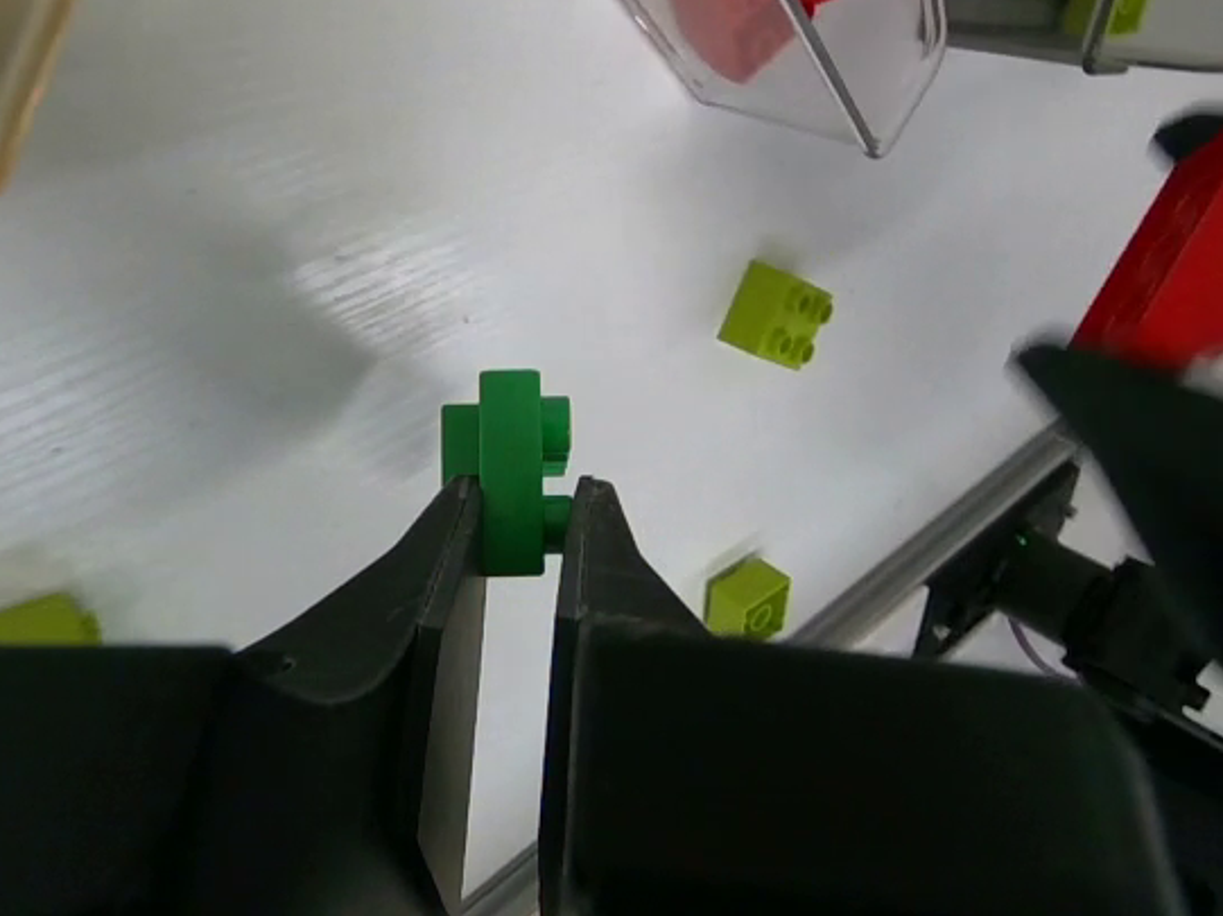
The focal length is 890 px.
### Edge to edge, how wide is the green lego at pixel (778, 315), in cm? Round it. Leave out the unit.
3

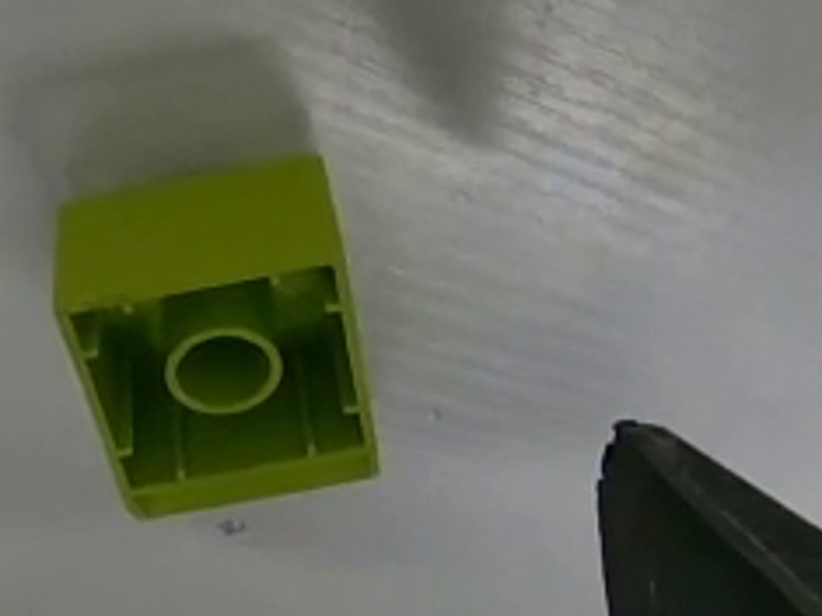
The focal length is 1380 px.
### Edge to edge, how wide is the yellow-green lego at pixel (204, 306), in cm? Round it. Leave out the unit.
3

